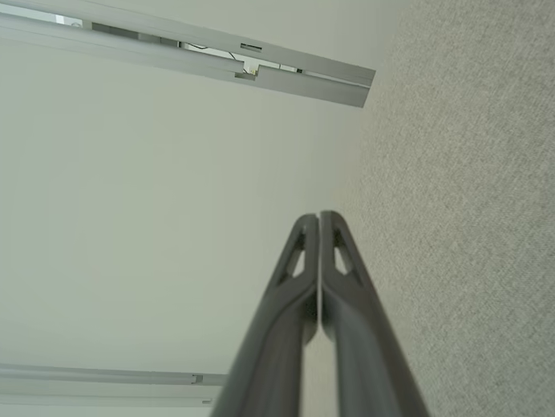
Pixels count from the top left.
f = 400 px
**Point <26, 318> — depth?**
42.0 inches.

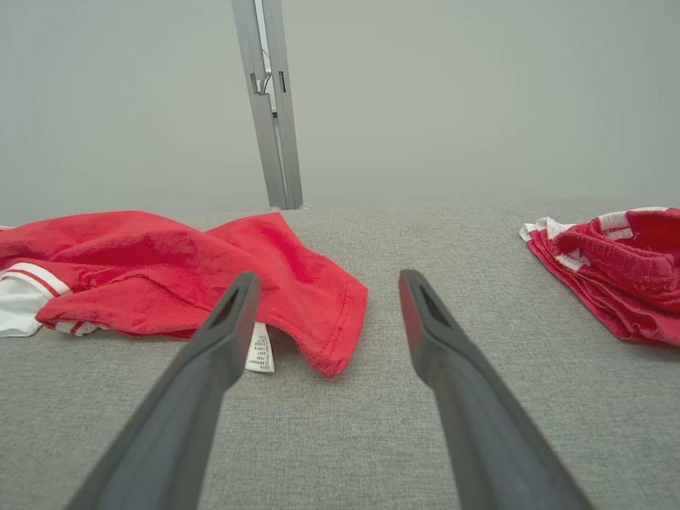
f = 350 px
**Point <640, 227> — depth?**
11.3 inches.

